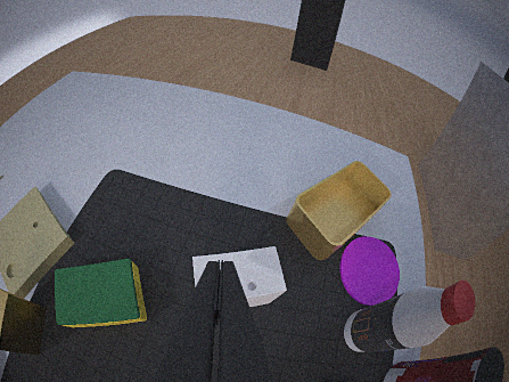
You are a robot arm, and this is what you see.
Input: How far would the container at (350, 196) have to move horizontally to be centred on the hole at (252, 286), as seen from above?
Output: 17 centimeters.
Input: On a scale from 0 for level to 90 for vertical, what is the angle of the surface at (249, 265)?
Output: 0 deg.
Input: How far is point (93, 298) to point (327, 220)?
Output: 29 centimeters.
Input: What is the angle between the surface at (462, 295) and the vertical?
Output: 90 deg.
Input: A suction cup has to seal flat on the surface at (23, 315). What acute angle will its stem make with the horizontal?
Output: 0 deg.
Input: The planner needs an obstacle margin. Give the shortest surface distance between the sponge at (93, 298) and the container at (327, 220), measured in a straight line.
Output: 18 centimeters.
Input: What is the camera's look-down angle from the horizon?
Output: 53 deg.
